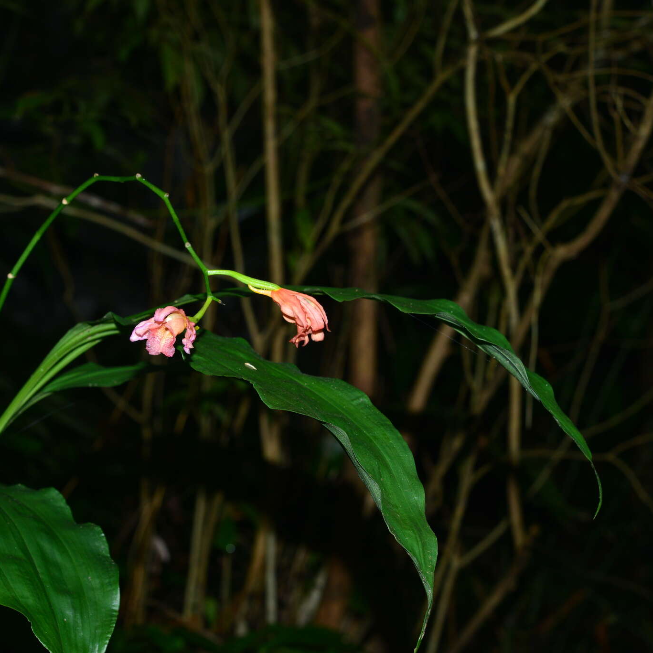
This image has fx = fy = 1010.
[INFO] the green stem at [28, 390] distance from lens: 33 in.
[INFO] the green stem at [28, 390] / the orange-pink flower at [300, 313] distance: 10 in.
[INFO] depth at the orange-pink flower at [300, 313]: 30 in.
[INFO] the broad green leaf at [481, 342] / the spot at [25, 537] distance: 15 in.
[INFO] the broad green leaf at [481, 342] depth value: 30 in.
